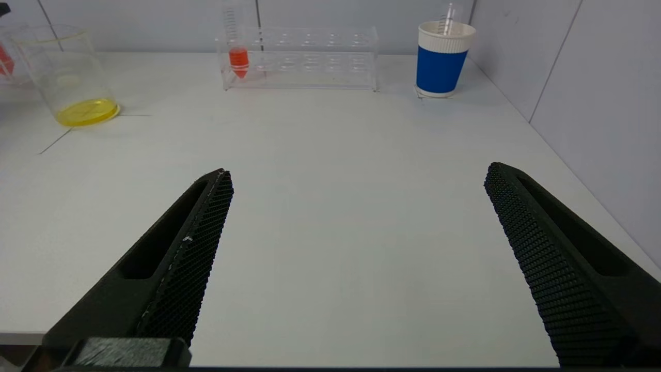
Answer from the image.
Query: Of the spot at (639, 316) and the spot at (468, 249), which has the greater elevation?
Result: Of the spot at (639, 316) and the spot at (468, 249), the spot at (639, 316) is higher.
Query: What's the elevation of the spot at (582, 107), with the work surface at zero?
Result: The spot at (582, 107) is 6.0 centimeters above the work surface.
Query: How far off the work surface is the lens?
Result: The camera is 21.4 centimeters above the work surface.
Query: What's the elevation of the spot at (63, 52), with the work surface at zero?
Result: The spot at (63, 52) is 8.9 centimeters above the work surface.
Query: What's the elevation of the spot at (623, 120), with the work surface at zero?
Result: Measured up from the work surface, the spot at (623, 120) is at 7.3 centimeters.
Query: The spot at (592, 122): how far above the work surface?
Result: The spot at (592, 122) is 5.3 centimeters above the work surface.
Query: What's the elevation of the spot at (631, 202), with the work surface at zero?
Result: Relative to the work surface, the height of the spot at (631, 202) is 2.1 centimeters.
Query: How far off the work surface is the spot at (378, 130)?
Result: Measured up from the work surface, the spot at (378, 130) is at 0.0 centimeters.
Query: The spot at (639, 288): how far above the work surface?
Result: The spot at (639, 288) is 15.2 centimeters above the work surface.
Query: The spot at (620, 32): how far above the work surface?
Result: Relative to the work surface, the height of the spot at (620, 32) is 13.2 centimeters.
